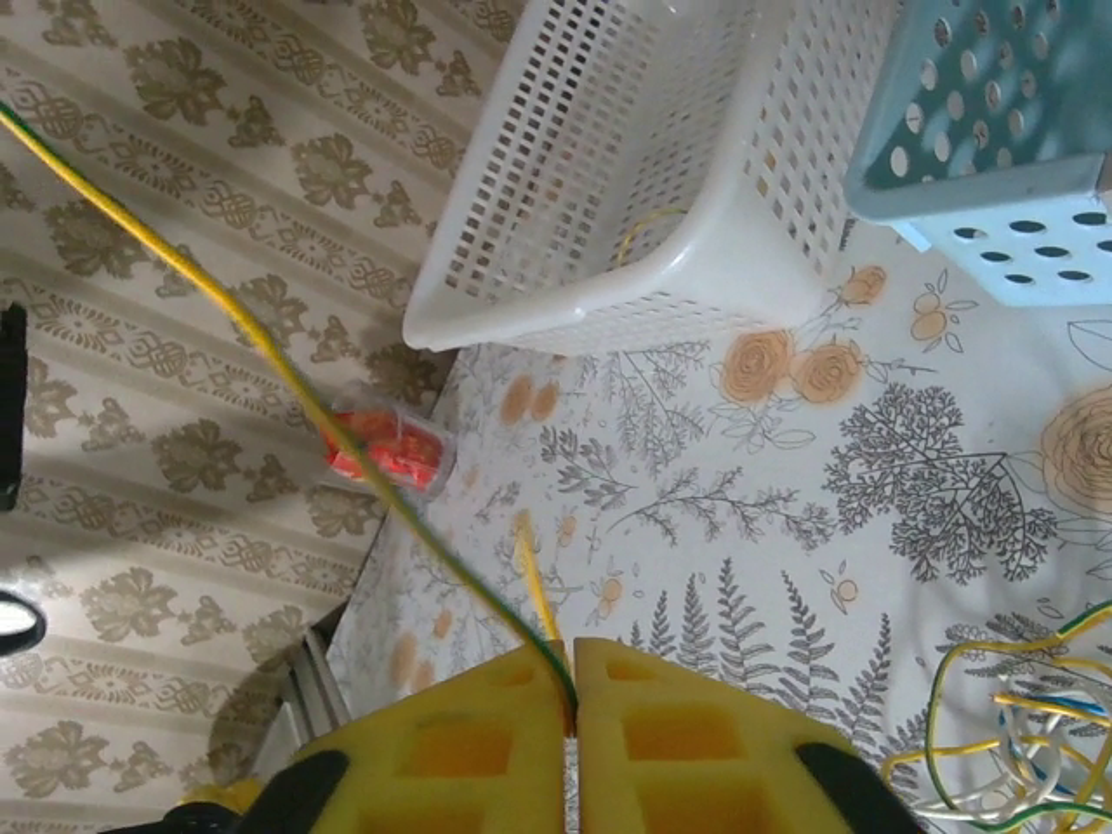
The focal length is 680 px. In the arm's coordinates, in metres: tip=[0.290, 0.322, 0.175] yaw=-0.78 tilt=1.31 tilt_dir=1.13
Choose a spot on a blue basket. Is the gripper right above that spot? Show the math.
Blue basket: at (986, 138)
Where the gripper would land: (1060, 809)
Offset right in the image ≈ 0.077 m (measured in the arm's xy plane; from this camera angle, the point appears left of the landing spot)
Offset up in the image ≈ 0.175 m
Image right, in the arm's axes = (cos(yaw), sin(yaw)) = (cos(-0.78), sin(-0.78)) = (0.711, -0.703)
Image up, in the arm's axes = (-sin(yaw), cos(yaw)) = (0.703, 0.711)
Move = offset right * image right + offset up * image up = 0.077 * (0.711, -0.703) + 0.175 * (0.703, 0.711) = (0.178, 0.070) m
Target = tip + move = (0.290, 0.322) + (0.178, 0.070) = (0.468, 0.392) m
Distance to move = sqrt(0.178^2 + 0.070^2) = 0.191 m
Lined up (within 0.02 m)? 0.191 >= 0.02, so no
